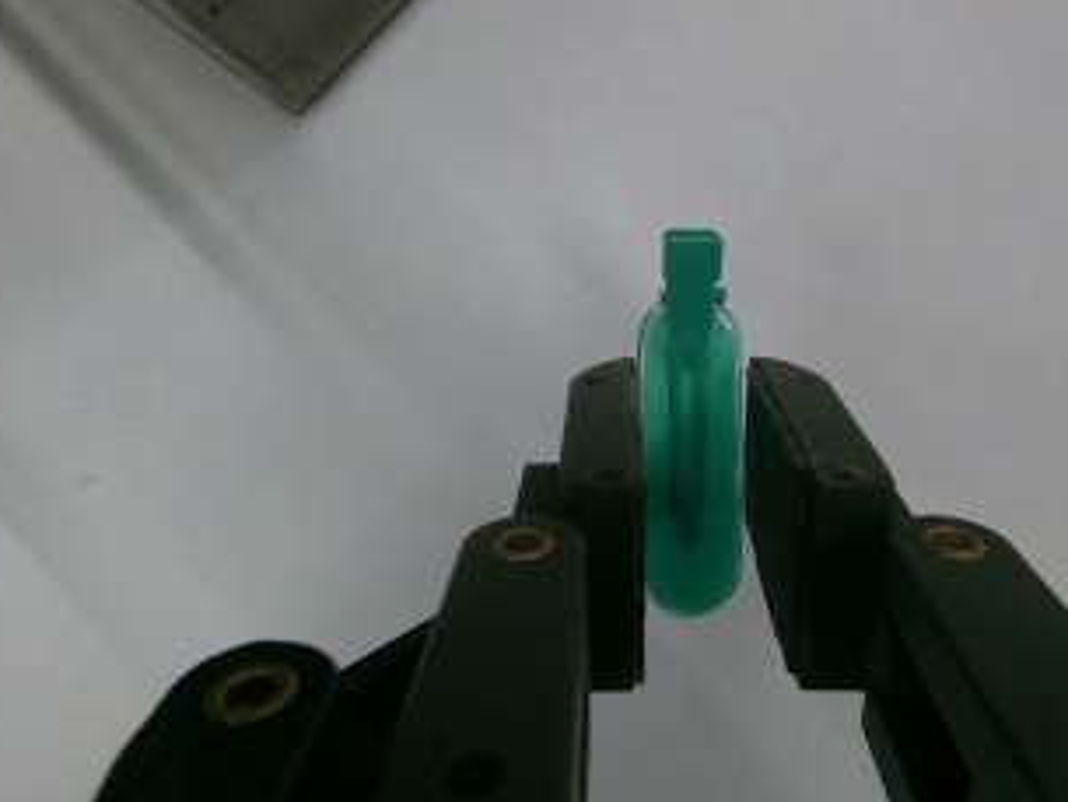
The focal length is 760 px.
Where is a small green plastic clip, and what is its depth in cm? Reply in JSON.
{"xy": [688, 334], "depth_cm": 9.5}
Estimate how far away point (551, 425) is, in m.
0.148
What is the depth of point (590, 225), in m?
0.148
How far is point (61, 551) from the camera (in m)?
0.156
